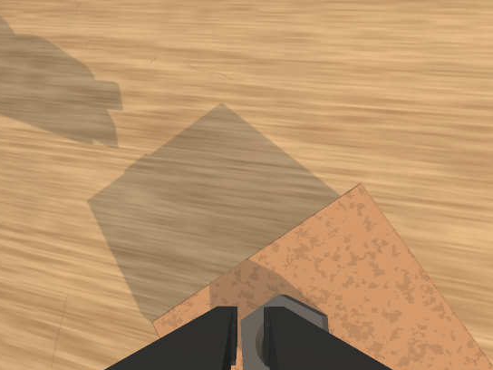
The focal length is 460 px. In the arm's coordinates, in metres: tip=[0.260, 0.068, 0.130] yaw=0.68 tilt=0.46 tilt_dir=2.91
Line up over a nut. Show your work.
Nut: pixel (256, 333)
Going straight down, the gripper lands at: (280, 320)
Gap right in the image ≈ -0.006 m
Gap up in the image ≈ -0.004 m
Image right, in the arm's axes = (cos(yaw), sin(yaw)) = (cos(0.68), sin(0.68)) = (0.778, 0.629)
Image up, in the arm's axes = (-sin(yaw), cos(yaw)) = (-0.629, 0.778)
Move = gap right × image right + gap up × image up = -0.006 × (0.778, 0.629) + (-0.004) × (-0.629, 0.778) = (-0.002, -0.007) m
New position = tip + move = (0.260, 0.068) + (-0.002, -0.007) = (0.258, 0.061) m
Length of the move = √((-0.002)² + (-0.007)²) = 0.007 m
Lined up already (within 0.02 m)? 0.007 < 0.02, so yes
